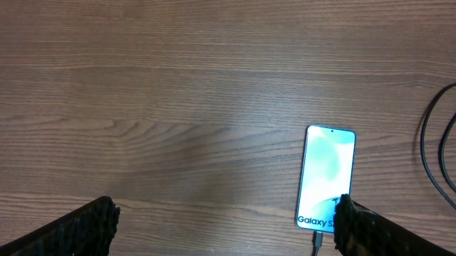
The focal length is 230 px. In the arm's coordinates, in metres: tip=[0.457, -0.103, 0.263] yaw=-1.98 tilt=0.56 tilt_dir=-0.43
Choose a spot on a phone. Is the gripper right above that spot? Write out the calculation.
Phone: at (327, 177)
Going straight down, the gripper lands at: (225, 167)
Error right in the picture ≈ 0.155 m
Error up in the picture ≈ -0.015 m
Picture right, in the arm's axes = (cos(yaw), sin(yaw)) = (cos(-1.98), sin(-1.98)) = (-0.398, -0.917)
Picture up, in the arm's axes = (-sin(yaw), cos(yaw)) = (0.917, -0.398)
Move = error right × picture right + error up × picture up = 0.155 × (-0.398, -0.917) + (-0.015) × (0.917, -0.398) = (-0.075, -0.136) m
Target = tip + move = (0.457, -0.103) + (-0.075, -0.136) = (0.382, -0.239) m
Length of the move = √((-0.075)² + (-0.136)²) = 0.155 m
Lined up (within 0.02 m)? 0.155 ≥ 0.02, so no
